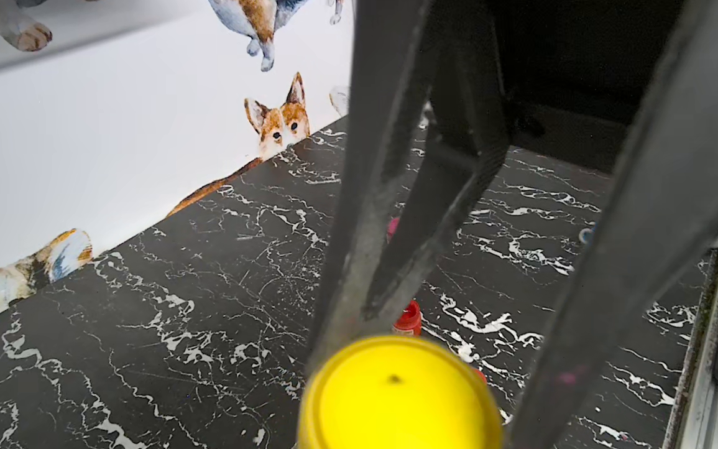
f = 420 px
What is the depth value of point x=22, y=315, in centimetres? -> 54.2 centimetres.
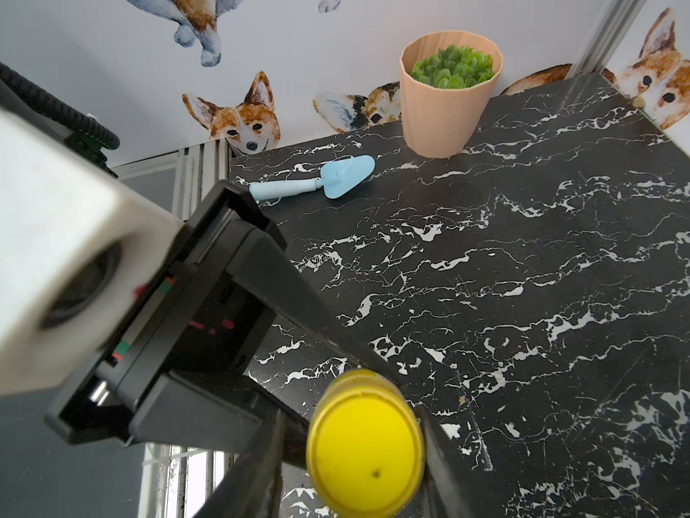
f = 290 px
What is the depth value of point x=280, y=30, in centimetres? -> 43.2 centimetres.
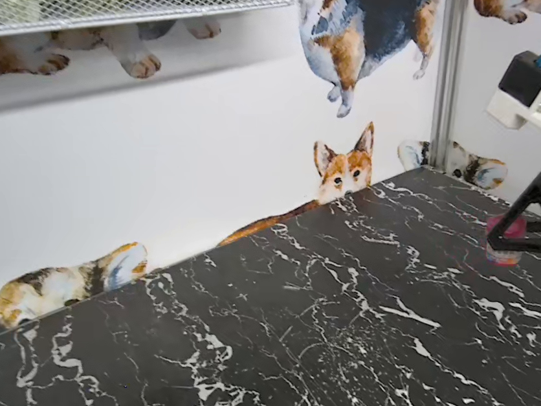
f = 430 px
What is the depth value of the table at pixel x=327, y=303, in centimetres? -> 56.4 centimetres.
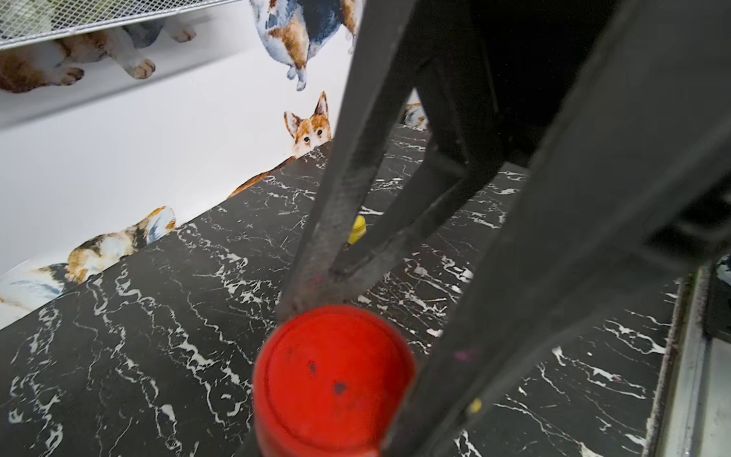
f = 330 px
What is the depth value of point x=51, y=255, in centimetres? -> 50.1 centimetres.
